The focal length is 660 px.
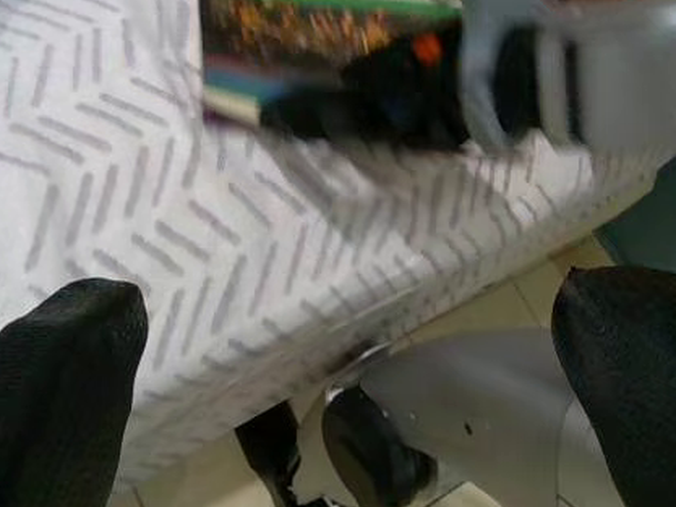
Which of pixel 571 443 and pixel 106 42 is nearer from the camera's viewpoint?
pixel 571 443

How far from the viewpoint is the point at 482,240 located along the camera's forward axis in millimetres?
379

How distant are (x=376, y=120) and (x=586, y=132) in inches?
3.72

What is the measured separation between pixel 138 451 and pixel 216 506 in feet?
1.28

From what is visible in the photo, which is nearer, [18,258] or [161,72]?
[18,258]

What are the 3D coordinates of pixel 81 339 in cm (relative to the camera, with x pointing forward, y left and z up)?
(7.6, 3.0, -1.0)

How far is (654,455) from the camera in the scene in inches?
3.13

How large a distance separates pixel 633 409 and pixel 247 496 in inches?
27.87

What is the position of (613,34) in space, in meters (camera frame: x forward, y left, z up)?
(0.221, -0.092, 0.074)

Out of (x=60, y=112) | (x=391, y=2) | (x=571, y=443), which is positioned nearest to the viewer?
(x=571, y=443)

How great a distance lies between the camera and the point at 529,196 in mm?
398

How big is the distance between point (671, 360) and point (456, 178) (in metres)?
0.30

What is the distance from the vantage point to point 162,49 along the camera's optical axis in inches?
13.08

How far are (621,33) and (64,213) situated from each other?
236 millimetres

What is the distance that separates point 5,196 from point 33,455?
255 millimetres

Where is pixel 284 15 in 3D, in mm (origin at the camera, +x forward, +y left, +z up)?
(361, 30, 133)

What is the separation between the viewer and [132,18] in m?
0.33

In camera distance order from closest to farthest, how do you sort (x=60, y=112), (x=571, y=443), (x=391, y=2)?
(x=571, y=443) → (x=60, y=112) → (x=391, y=2)

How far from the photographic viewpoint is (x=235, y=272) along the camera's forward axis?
0.32 m

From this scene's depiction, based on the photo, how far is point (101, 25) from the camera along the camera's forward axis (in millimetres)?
325

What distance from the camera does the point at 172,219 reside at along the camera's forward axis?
1.011ft

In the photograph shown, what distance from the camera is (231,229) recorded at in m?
0.32
